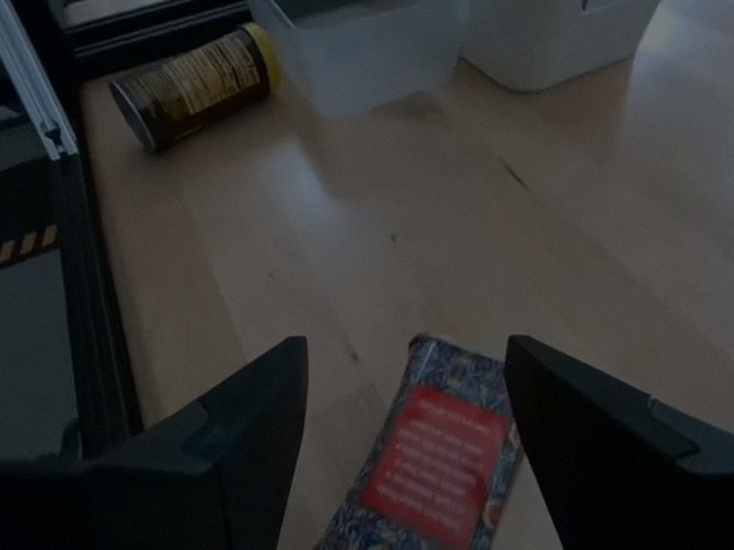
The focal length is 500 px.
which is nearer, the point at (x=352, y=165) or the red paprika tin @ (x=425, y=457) the red paprika tin @ (x=425, y=457)
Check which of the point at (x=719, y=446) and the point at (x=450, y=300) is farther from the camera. the point at (x=450, y=300)
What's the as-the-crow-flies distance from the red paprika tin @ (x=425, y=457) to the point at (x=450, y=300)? 125 mm
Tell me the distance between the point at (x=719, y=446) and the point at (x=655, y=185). 265 mm
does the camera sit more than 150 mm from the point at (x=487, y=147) yes
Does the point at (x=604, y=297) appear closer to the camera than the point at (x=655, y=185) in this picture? yes
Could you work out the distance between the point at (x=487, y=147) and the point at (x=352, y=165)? 88 mm
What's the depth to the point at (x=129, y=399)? 224 mm
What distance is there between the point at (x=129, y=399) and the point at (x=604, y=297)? 228 mm
